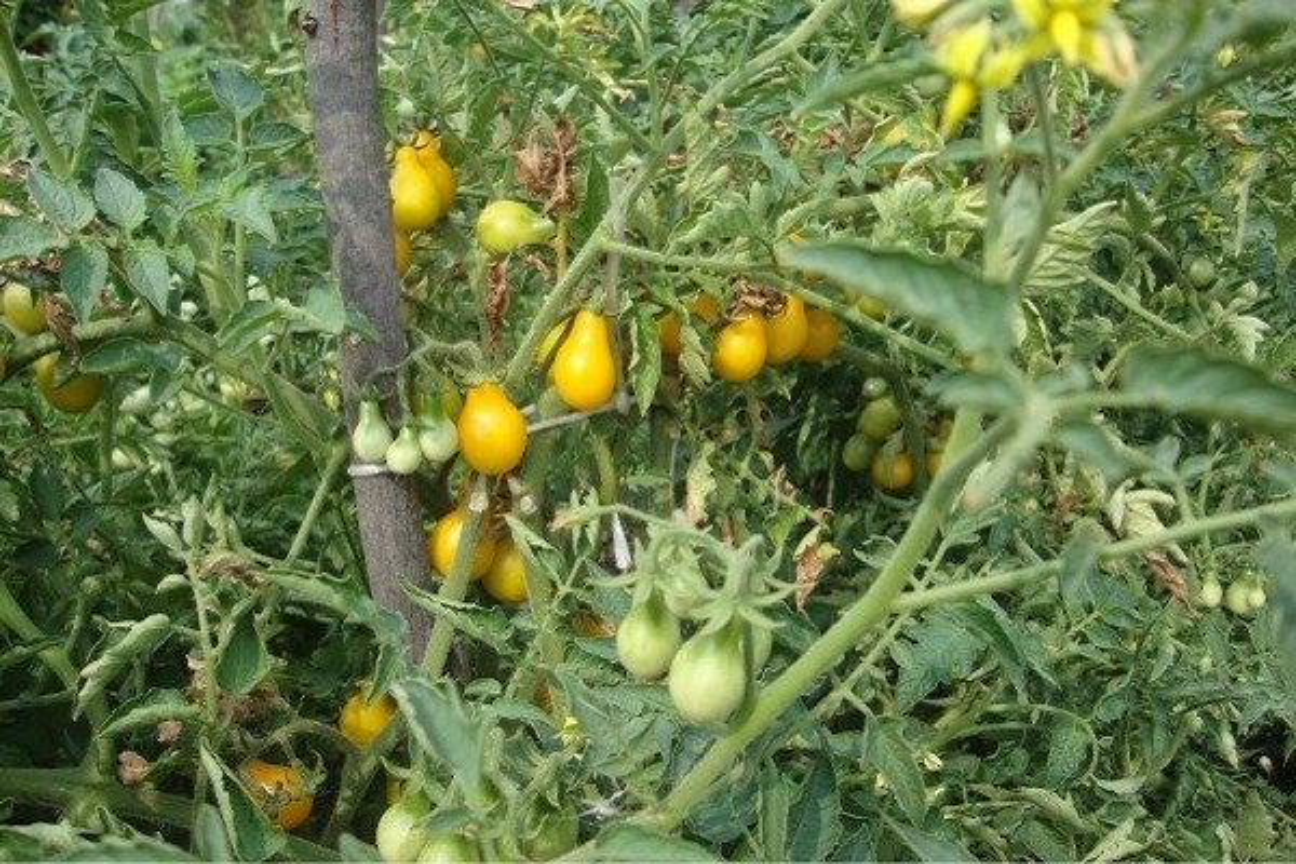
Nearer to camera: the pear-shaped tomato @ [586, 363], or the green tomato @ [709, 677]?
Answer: Looks like the green tomato.
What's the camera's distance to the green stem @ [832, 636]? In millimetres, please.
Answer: Close to 828 millimetres.
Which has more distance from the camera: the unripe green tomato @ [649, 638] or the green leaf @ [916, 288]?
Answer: The unripe green tomato, I'd say.
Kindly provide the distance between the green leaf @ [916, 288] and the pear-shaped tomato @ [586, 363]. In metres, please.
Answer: Best guess: 0.427 metres.
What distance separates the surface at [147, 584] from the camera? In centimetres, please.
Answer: It's roughly 131.5 centimetres from the lens.
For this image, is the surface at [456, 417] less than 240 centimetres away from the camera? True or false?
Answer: True
